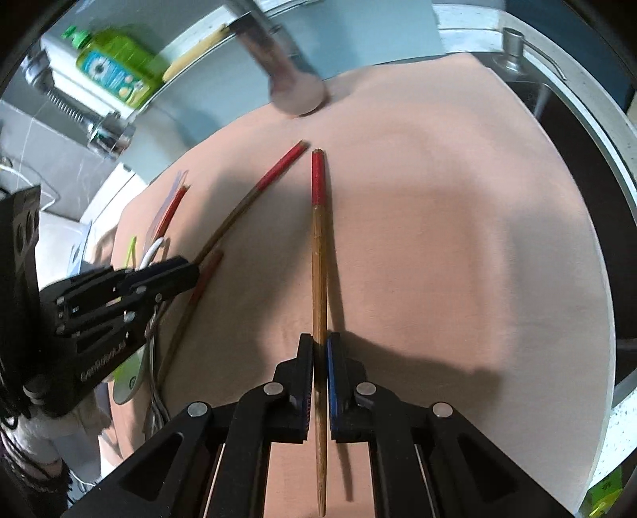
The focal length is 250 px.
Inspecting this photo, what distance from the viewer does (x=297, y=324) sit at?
131mm

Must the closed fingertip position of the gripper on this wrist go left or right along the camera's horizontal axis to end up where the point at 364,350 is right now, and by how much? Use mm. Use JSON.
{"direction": "right", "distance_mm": 20}

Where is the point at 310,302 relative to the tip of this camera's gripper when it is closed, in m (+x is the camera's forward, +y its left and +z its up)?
(0.001, 0.006, 0.022)

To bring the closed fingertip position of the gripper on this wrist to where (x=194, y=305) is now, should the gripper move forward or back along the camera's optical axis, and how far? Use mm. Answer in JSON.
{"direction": "forward", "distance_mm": 37}

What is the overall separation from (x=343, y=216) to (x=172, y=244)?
16.1 cm

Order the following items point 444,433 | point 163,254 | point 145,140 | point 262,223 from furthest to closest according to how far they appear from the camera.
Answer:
1. point 145,140
2. point 163,254
3. point 262,223
4. point 444,433

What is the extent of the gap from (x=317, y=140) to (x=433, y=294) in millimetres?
129

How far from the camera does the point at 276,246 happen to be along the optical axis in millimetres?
148

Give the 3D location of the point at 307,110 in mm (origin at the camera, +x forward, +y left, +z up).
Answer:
(168, 9, 133)

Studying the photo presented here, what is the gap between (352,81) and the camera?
0.164 metres

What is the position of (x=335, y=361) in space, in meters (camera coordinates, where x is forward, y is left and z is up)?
(0.091, -0.006, -0.033)

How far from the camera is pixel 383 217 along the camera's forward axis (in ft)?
0.409

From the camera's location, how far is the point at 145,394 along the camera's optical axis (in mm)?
179

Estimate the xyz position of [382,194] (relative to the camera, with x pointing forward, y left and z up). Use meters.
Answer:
(0.128, -0.035, 0.044)

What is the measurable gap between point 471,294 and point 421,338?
1.23 inches

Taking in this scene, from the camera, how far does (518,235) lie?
91 millimetres

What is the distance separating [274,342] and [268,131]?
0.168 m

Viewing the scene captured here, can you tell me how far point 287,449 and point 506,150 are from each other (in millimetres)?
219

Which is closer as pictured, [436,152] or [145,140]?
[436,152]

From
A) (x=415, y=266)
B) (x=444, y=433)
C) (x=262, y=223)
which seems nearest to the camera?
(x=444, y=433)

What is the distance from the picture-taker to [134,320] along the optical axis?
0.338ft

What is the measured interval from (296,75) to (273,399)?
19.3 cm

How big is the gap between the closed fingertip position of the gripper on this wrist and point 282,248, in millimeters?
60

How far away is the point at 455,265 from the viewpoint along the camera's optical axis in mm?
103

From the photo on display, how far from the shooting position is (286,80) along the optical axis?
137 millimetres

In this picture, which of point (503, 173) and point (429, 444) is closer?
point (429, 444)

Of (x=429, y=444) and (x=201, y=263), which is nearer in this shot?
(x=429, y=444)
